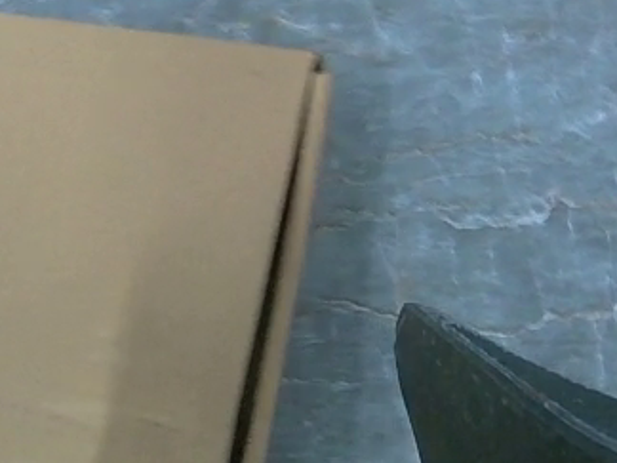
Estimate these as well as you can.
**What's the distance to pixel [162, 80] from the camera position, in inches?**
~9.0 inches.

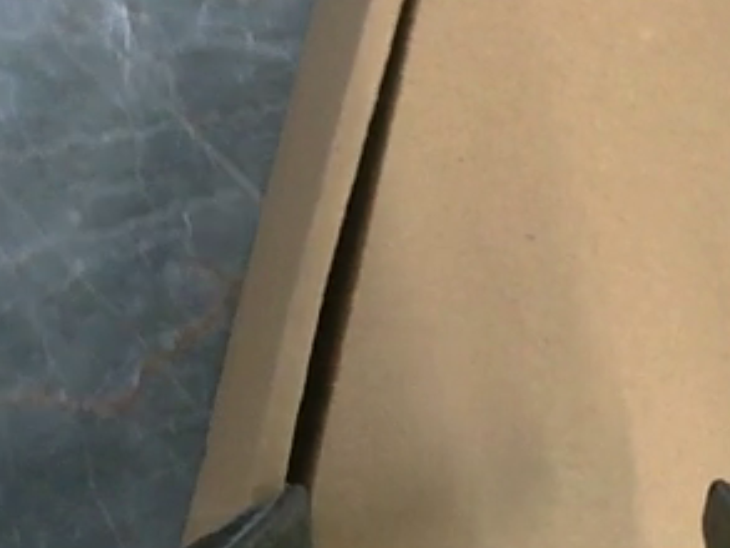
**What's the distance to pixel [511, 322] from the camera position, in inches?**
~6.7 inches.

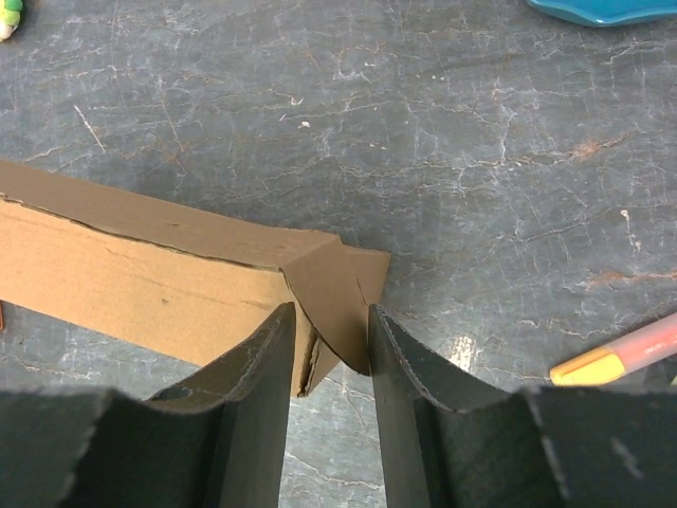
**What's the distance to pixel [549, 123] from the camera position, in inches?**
~12.8 inches.

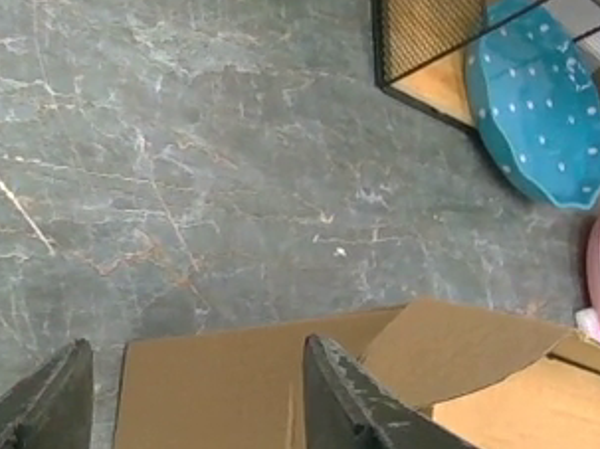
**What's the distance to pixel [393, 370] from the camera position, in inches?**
~9.2 inches.

